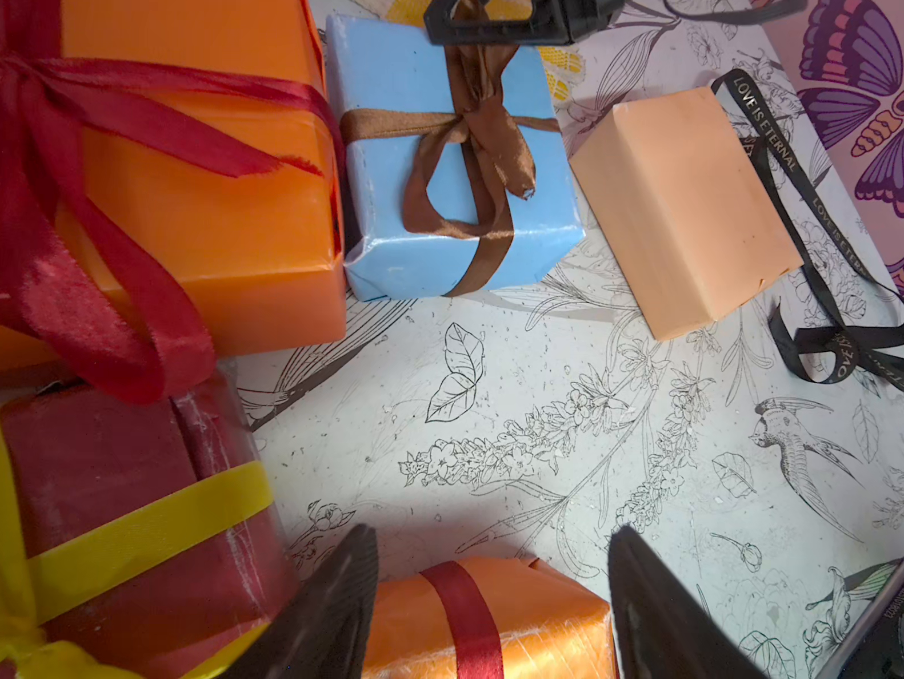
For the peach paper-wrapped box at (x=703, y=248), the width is 136 millimetres.
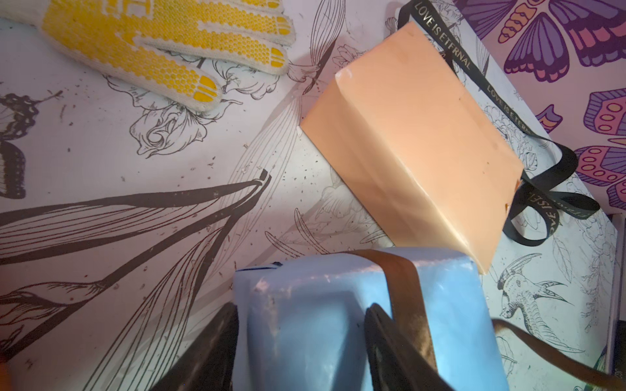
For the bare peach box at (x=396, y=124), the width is 166 millimetres.
